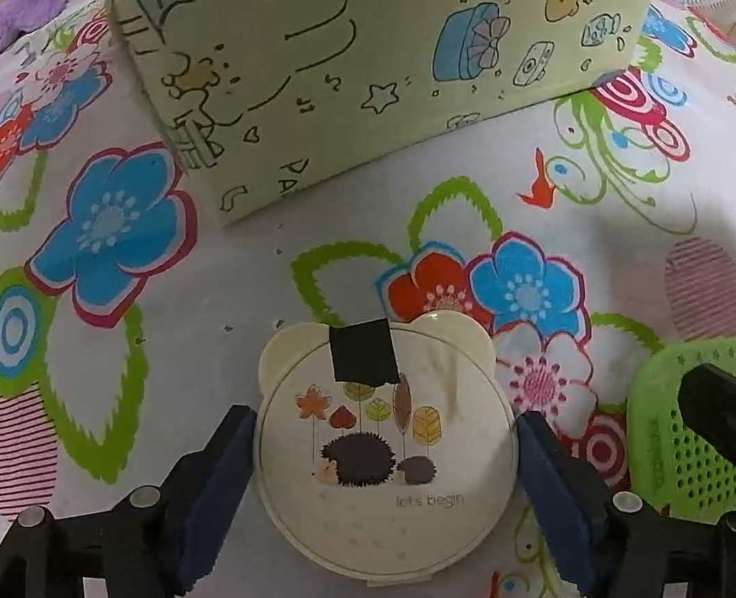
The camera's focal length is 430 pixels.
is the storage box located at x=378, y=26 further away than 4 cm from cam yes
is the tablecloth located at x=239, y=290 further away than 19 cm from cam no
is the cream bear-eared case located at x=385, y=449 further away than 14 cm from cam no
is point x=298, y=163 further away than 6 cm from cam yes
is point x=510, y=105 further away than 30 cm from cam no
is point x=634, y=134 further away than 35 cm from cam no
How far away does point x=92, y=592 sit from the point where this was shot? No need to be exact. approximately 10 cm
Which is farther out, point x=221, y=266 or point x=433, y=45? point x=221, y=266
